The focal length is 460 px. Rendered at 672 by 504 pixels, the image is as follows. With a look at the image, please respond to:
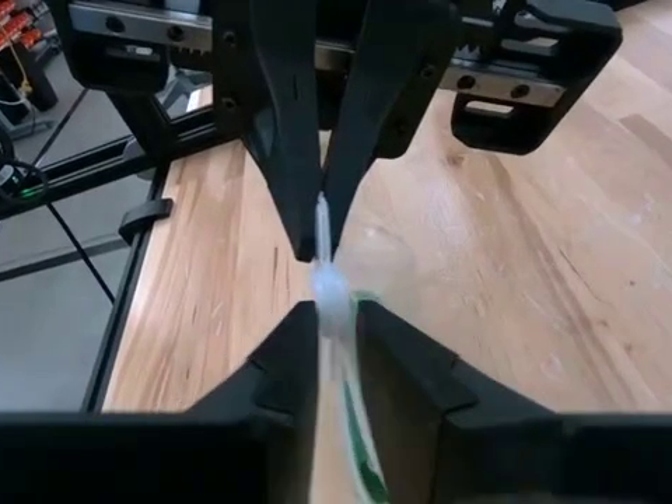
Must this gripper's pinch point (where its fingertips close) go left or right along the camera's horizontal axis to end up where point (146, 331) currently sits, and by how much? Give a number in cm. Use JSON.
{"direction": "left", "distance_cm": 14.7}

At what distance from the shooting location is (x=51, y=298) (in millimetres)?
1668

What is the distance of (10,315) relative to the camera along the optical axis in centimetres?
167.4

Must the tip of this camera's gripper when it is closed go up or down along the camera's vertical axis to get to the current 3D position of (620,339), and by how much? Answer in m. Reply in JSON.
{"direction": "down", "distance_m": 0.026}

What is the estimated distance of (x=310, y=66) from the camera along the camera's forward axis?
125 millimetres

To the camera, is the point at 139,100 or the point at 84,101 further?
the point at 84,101

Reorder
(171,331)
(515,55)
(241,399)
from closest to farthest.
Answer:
(241,399), (515,55), (171,331)

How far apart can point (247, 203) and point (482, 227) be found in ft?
0.679

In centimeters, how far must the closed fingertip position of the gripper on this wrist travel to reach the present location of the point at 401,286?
19.8

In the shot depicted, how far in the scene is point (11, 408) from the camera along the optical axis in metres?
1.341

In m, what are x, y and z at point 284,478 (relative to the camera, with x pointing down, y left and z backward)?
(0.022, 0.005, -0.043)

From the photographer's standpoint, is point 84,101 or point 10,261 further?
point 84,101

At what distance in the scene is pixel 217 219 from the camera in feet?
1.352

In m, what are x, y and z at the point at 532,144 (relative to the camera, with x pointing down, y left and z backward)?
(-0.042, -0.077, -0.187)

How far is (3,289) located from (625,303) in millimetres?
2223

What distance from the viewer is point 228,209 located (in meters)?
0.418

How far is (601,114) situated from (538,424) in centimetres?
39.2

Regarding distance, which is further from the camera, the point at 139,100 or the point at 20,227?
the point at 20,227

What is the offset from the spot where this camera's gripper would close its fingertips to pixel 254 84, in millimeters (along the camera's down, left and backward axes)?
(-74, 27, -38)

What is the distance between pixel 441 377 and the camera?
0.230 feet

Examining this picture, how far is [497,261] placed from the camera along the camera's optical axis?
0.976 feet

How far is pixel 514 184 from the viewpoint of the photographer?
341 mm

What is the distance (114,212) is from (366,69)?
208.9 centimetres

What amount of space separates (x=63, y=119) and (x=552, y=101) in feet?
11.383

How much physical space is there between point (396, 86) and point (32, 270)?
218.4 cm

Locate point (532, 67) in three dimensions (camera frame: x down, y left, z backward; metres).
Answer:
(-0.065, -0.069, -0.168)

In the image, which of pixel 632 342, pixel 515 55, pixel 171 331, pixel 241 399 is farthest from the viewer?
pixel 171 331
